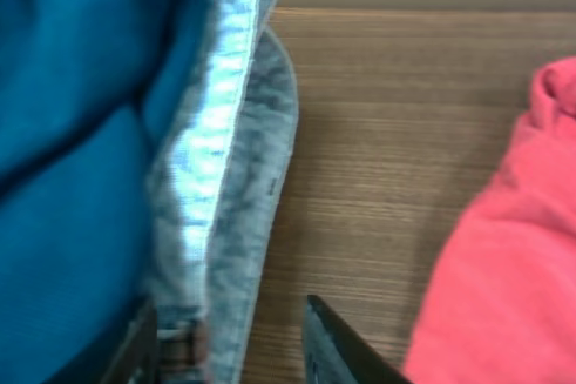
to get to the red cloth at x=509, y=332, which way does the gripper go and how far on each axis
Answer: To touch the red cloth, the robot must shift its gripper 11.3 cm to the right, 5.1 cm down and 4.0 cm forward.
